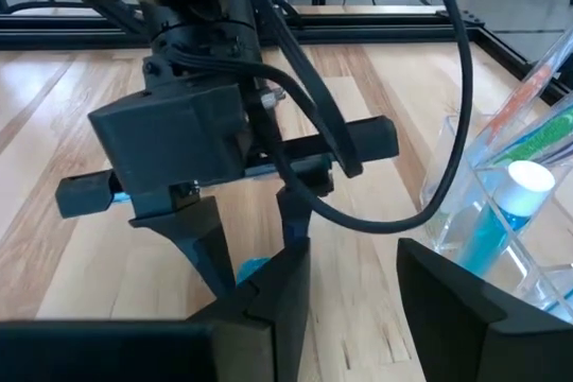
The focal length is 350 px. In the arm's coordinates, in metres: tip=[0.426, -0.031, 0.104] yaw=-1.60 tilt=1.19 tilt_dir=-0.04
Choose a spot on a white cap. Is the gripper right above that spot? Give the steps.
White cap: at (528, 185)
Spot straight below the gripper: below the picture
Offset right in the picture ≈ 0.092 m
Offset up in the picture ≈ 0.059 m
Picture right, in the arm's axes = (cos(yaw), sin(yaw)) = (cos(-1.60), sin(-1.60)) = (-0.029, -1.000)
Picture up, in the arm's axes = (-sin(yaw), cos(yaw)) = (1.000, -0.029)
Move = offset right × picture right + offset up × picture up = 0.092 × (-0.029, -1.000) + 0.059 × (1.000, -0.029) = (0.056, -0.094) m
Target = tip + move = (0.426, -0.031) + (0.056, -0.094) = (0.482, -0.125) m
Length of the move = √(0.056² + (-0.094)²) = 0.109 m
Lined up (within 0.02 m)? 0.109 ≥ 0.02, so no
